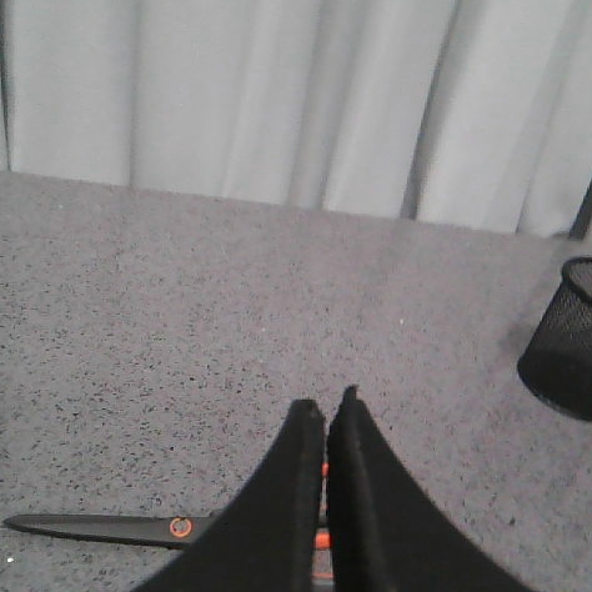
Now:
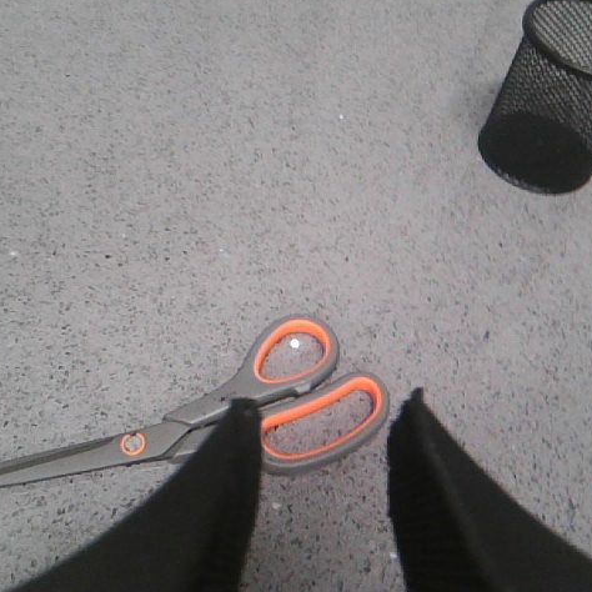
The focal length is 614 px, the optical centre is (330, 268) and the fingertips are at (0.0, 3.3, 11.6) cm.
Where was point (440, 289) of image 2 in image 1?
[472, 472]
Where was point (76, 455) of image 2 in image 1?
[130, 525]
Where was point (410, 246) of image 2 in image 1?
[449, 431]
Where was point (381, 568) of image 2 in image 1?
out of view
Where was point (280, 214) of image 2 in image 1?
[339, 379]
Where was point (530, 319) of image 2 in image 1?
[554, 518]
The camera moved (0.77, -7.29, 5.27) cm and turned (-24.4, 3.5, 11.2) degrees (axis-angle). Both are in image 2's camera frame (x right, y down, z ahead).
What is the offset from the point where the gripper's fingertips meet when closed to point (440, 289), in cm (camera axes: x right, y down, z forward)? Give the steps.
Same point in image 1: (472, 472)
Lens distortion: small
Without the rotation = (472, 472) rotated by (24.4, -3.5, -11.2) degrees = (438, 178)
Shift in y = 178 - 289 = -111 px
Pixels from centre = 178 - 268 = -90 px
Depth = (focal length · move down - pixels from centre · move ahead) / shift = (614 · (-7.29) - (-90) · 5.27) / (-111) = (-4476.06 - (-474.3)) / (-111) = -4001.76 / (-111) = 36.1 cm
Right of the camera = (x - centre x) · depth / focal length = (440 - 330) · 36.1 / 614 = 6.5 cm
Down from the camera = (y - centre y) · depth / focal length = (289 - 268) · 36.1 / 614 = 1.2 cm
Offset = (right, down, depth) - fingertips = (6.5, 1.2, 36.1) - (0.0, 3.3, 11.6) = (6.5, -2.1, 24.5) cm
Would closing now pinch that exact spot? no
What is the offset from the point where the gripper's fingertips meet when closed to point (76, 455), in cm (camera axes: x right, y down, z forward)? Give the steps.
Same point in image 1: (130, 525)
Lens distortion: small
Without the rotation = (130, 525) rotated by (24.4, -3.5, -11.2) degrees = (133, 288)
Shift in y = 288 - 455 = -167 px
Pixels from centre = 288 - 268 = 20 px
Depth = (focal length · move down - pixels from centre · move ahead) / shift = (614 · (-7.29) - 20 · 5.27) / (-167) = (-4476.06 - 105.4) / (-167) = -4581.46 / (-167) = 27.4 cm
Right of the camera ≈ -11.2 cm
Down from the camera ≈ 8.2 cm
Offset = (right, down, depth) - fingertips = (-11.2, 8.2, 27.4) - (0.0, 3.3, 11.6) = (-11.2, 4.9, 15.8) cm
Would closing now pinch that exact spot? no
